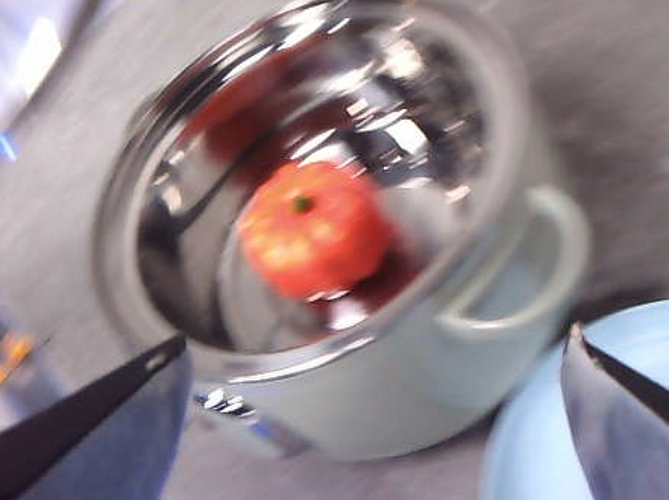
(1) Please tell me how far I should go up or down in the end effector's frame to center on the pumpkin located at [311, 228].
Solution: 5.8 centimetres down
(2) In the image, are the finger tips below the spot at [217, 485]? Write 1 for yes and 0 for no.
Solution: 0
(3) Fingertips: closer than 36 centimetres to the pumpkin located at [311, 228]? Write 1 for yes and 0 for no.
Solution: 1
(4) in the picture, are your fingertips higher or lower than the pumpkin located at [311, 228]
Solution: lower
